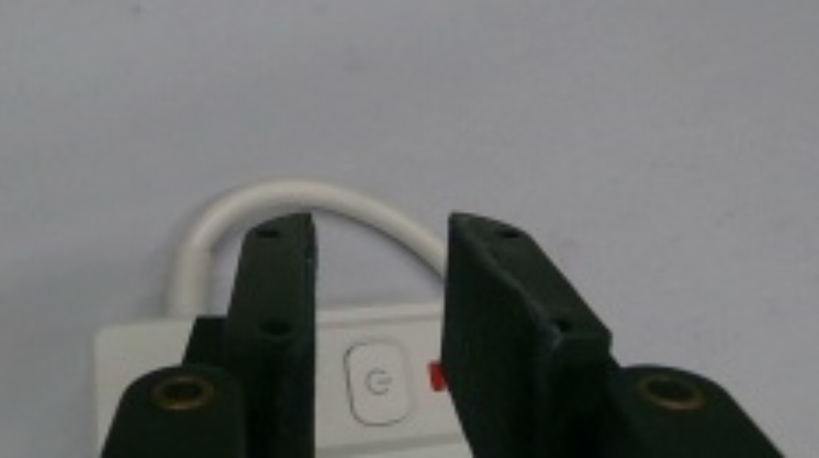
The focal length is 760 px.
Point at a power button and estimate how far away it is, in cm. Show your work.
Pixel: (376, 372)
Edge pixels: (378, 344), (378, 424)
Size in pixels = 424 - 344 = 80 px
Real size ≈ 1.7 cm
Distance = focal length · real size / size in pixels = 760 · 1.7 / 80 = 16.1 cm
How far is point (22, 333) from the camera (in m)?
0.181
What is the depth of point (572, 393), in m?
0.080
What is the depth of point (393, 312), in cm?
17.1
